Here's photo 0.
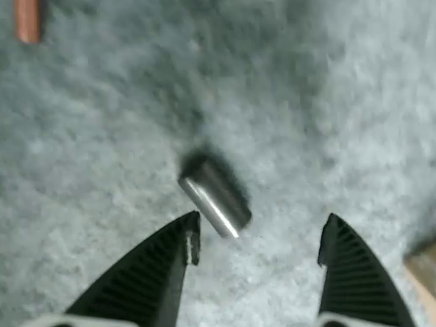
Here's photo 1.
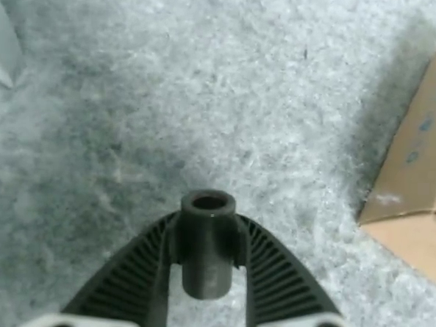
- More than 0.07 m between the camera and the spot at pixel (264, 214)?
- yes
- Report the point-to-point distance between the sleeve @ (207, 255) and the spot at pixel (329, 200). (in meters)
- 0.09 m
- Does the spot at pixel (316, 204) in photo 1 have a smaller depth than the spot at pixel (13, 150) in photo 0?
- no
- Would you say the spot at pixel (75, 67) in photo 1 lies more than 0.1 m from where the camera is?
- yes
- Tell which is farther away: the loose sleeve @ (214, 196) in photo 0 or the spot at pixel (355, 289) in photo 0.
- the loose sleeve @ (214, 196) in photo 0
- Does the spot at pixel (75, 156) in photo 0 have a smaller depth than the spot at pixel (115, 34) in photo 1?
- yes
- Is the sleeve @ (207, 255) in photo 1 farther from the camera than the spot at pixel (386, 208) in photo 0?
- no
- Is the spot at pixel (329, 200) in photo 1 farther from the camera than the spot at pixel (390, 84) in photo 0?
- yes
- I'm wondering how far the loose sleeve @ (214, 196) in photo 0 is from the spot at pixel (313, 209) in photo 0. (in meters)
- 0.05 m
